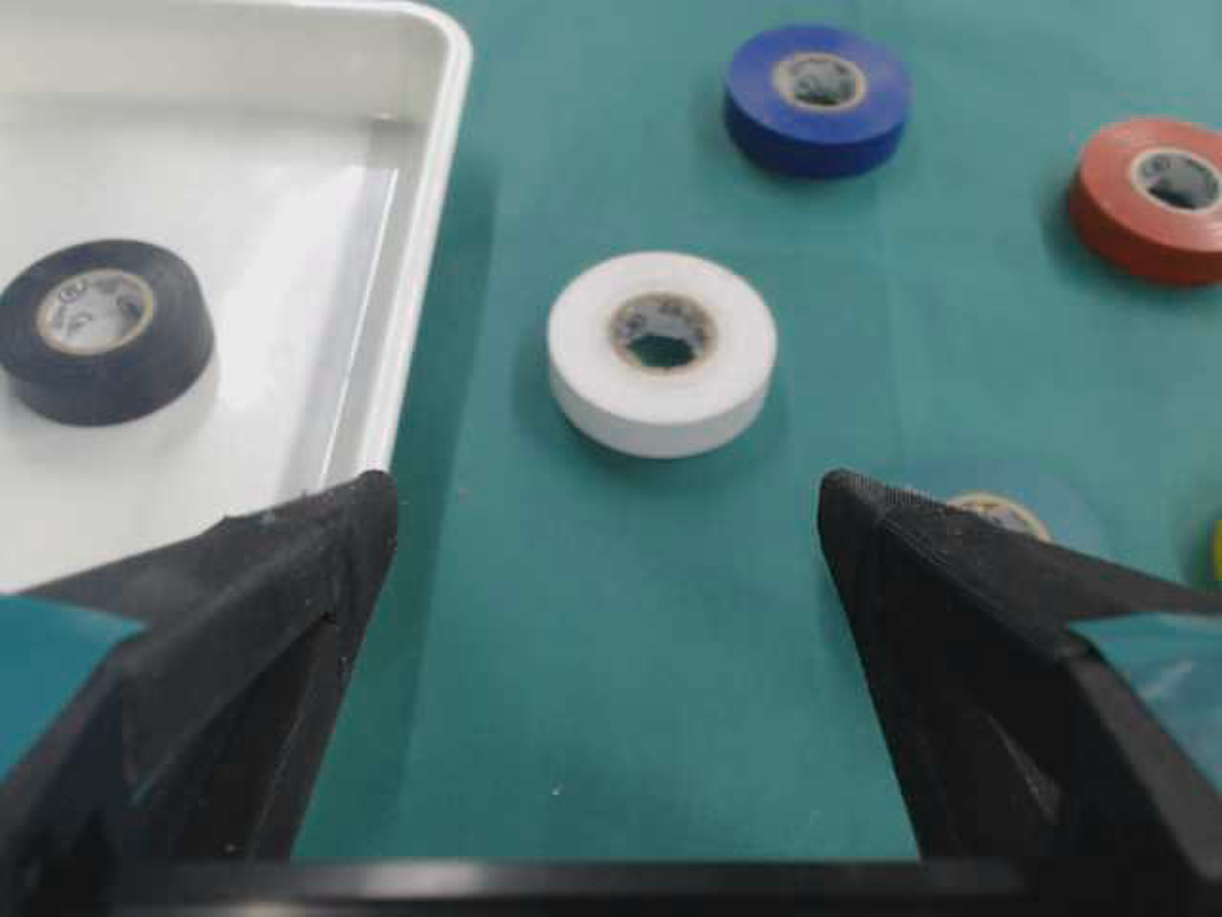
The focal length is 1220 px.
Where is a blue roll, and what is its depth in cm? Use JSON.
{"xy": [816, 96], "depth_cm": 49.3}
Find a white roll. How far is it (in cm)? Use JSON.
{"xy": [659, 335], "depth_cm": 42.3}
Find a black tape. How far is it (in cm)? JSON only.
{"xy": [107, 383], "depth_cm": 38.2}
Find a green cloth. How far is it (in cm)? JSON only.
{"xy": [608, 669], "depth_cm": 35.1}
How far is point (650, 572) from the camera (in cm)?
37.1
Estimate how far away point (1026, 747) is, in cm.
10.2
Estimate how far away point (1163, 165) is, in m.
0.472
